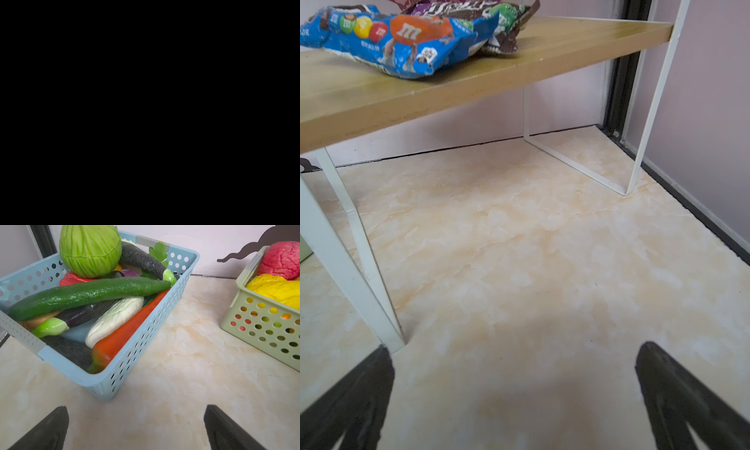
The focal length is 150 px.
How big is the sideways gap from the hand to the cabbage at column 89, row 243, and which way, in cm?
The off-center distance of the cabbage at column 89, row 243 from the gripper centerline is 6 centimeters to the left.
In gripper-forward terms, how far away is the cabbage at column 89, row 243 from the tips, in cm?
In the pointing direction, the distance still to close between the jaws and the cabbage at column 89, row 243 is 18 centimeters.
Work out whether, in its camera frame, the gripper shifts up or down to point straight at the cabbage at column 89, row 243.
To point right at the cabbage at column 89, row 243, the image-frame shift for the gripper is up.
